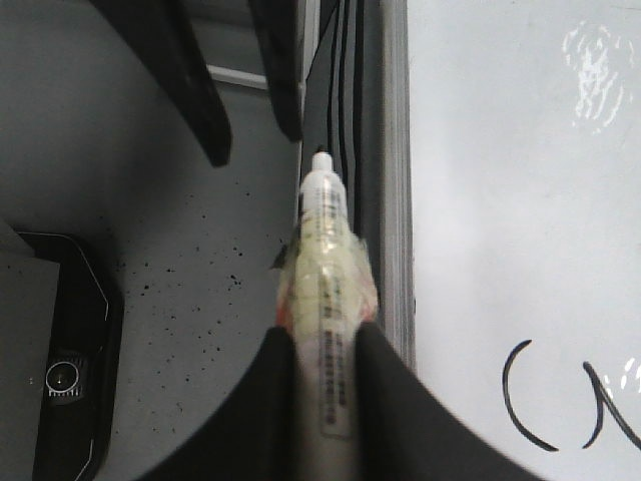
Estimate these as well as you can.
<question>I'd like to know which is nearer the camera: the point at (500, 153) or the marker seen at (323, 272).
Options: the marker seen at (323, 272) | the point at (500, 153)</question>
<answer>the marker seen at (323, 272)</answer>
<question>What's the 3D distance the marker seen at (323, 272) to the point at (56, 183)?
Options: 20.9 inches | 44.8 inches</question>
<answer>44.8 inches</answer>
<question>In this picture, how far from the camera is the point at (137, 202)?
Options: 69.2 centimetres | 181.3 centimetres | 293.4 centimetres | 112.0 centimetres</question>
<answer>112.0 centimetres</answer>
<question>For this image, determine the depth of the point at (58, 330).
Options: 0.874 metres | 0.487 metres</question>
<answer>0.874 metres</answer>
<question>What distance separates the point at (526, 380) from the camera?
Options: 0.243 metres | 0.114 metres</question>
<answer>0.243 metres</answer>
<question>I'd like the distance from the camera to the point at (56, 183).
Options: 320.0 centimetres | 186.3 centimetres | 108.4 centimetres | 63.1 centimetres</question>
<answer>108.4 centimetres</answer>
